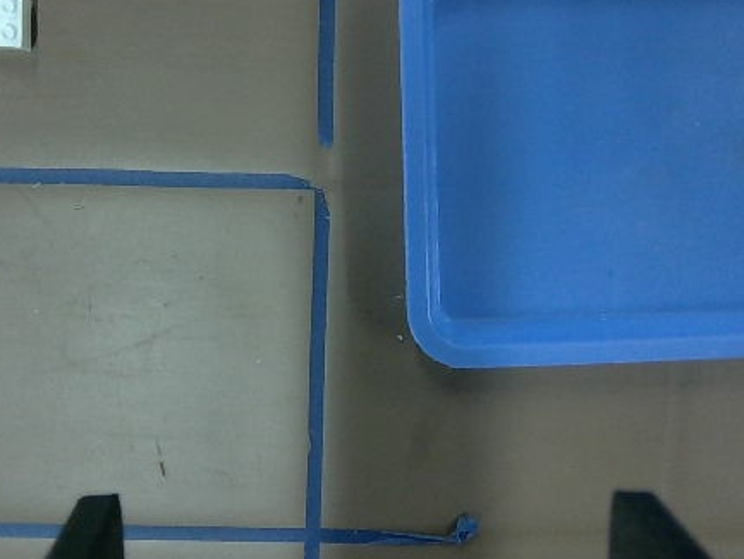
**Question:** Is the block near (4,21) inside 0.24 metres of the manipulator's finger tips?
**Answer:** No.

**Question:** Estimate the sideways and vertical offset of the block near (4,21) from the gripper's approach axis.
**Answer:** 0.205 metres to the left, 0.139 metres up.

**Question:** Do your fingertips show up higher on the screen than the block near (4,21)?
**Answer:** No.

